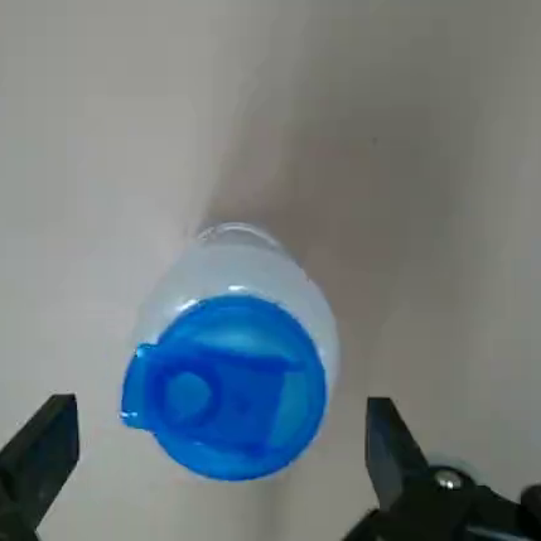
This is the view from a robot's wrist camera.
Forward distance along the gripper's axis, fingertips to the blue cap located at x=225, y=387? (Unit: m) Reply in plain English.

Looks like 0.011 metres.

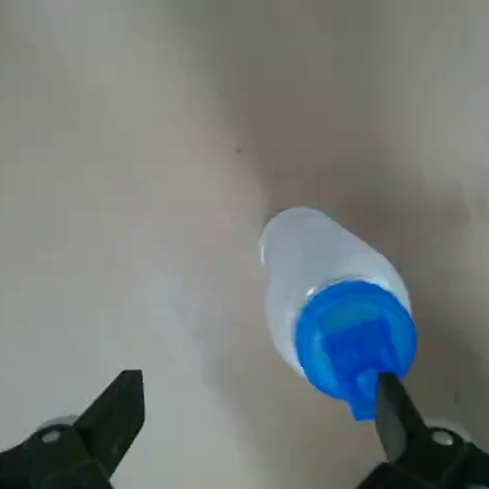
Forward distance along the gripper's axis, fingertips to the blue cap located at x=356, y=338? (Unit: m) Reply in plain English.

Looks like 0.022 metres.

